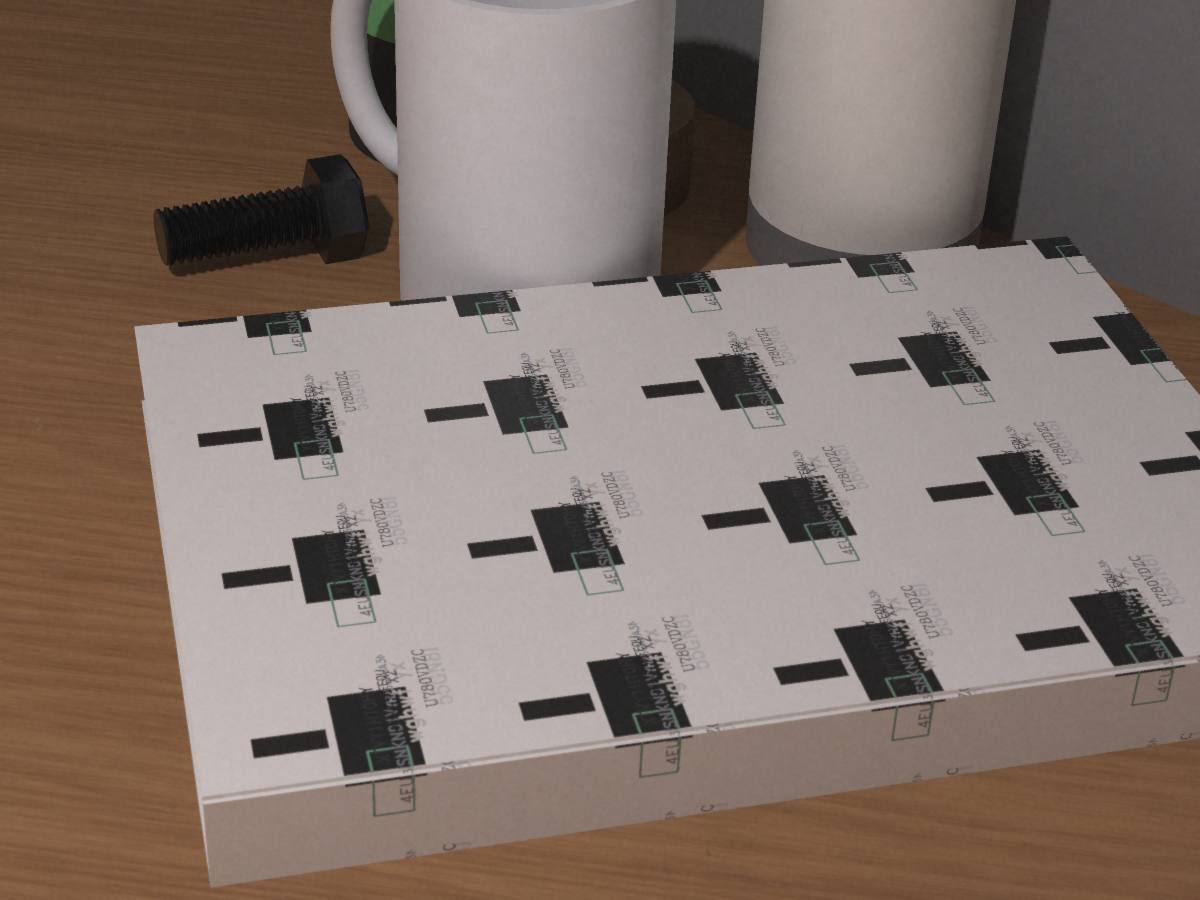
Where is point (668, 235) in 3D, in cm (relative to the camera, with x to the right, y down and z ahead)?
(1.9, -6.0, 63.1)

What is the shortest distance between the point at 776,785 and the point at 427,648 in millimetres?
74

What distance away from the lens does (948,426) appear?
1.696ft

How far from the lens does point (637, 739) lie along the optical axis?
42.7 centimetres

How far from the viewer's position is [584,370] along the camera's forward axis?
0.531 m

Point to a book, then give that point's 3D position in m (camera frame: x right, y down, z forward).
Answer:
[666, 547], at (0.014, 0.021, 0.476)

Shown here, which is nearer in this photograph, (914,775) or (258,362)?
(914,775)

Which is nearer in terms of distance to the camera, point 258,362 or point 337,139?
point 258,362

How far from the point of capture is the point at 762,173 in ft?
1.986

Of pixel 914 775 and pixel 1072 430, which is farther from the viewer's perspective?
pixel 1072 430

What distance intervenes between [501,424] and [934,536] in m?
0.102

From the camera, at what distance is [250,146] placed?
2.186ft

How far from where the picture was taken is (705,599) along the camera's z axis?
0.462m

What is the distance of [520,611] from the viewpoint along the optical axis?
1.497 ft

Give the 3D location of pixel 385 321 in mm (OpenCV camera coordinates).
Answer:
(-52, -31, 546)

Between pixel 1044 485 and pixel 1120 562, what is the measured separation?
0.030 metres

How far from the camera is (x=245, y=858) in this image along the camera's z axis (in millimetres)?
419

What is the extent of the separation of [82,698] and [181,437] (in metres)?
0.068
